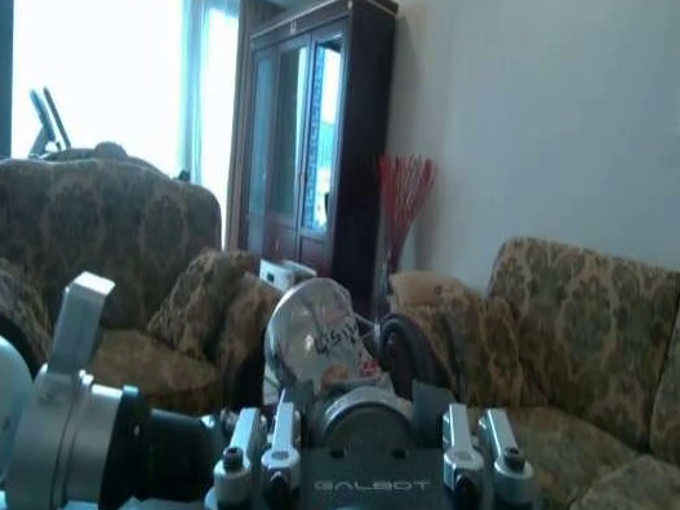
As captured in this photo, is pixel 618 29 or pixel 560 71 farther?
pixel 560 71

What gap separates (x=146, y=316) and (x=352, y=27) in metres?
1.92

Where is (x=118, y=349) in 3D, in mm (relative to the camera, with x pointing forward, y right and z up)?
(1538, -825, -262)

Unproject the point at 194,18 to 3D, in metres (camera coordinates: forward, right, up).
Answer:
(3.884, -1.354, 1.640)

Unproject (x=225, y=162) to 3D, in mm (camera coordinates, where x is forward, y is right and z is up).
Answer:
(4198, -1154, 698)

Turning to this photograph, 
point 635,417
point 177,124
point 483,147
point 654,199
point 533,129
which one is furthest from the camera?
point 177,124

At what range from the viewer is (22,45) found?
3190 mm

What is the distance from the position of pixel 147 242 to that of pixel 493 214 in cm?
183.5

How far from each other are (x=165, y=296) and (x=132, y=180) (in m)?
0.42

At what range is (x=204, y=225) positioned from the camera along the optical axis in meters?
2.08

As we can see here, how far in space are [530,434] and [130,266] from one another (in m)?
1.70

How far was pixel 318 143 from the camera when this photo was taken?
3172mm

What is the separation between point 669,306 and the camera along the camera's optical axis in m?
1.55

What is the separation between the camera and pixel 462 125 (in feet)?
8.56

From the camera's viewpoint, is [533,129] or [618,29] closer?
[618,29]

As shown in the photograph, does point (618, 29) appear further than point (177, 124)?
No

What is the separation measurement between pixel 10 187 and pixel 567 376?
228.3cm

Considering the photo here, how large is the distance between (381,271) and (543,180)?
1263mm

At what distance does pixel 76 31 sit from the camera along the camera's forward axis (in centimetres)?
340.3

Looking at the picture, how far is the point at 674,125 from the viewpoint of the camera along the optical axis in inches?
70.13

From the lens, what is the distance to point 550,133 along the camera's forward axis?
7.174ft

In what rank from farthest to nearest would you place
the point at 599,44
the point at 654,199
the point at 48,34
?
the point at 48,34 → the point at 599,44 → the point at 654,199

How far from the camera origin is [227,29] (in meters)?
4.09
